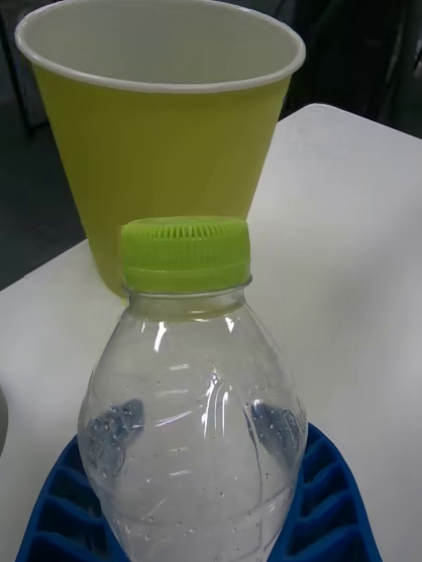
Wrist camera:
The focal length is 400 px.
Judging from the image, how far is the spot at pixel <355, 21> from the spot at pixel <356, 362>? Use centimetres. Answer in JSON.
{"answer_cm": 121.9}

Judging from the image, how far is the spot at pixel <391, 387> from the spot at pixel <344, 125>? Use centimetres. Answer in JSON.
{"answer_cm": 54.0}

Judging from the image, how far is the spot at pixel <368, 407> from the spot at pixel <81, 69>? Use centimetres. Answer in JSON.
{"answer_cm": 39.4}

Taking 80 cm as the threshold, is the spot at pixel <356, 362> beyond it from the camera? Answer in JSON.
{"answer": false}

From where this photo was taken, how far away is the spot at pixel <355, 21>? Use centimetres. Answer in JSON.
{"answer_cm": 120.6}

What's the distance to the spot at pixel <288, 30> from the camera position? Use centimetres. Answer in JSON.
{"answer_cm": 31.1}

